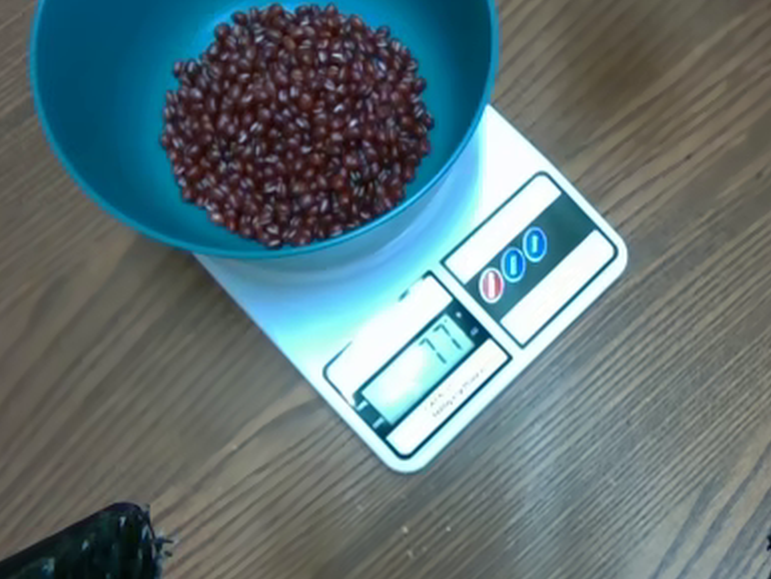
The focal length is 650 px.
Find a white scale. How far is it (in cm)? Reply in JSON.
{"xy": [411, 319], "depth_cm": 29.7}
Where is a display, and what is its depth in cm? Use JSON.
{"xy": [441, 347], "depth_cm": 29.7}
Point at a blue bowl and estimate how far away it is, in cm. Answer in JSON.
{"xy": [135, 3], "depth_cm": 26.8}
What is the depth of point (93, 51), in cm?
25.4
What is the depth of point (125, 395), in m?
0.306
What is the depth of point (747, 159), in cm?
34.1
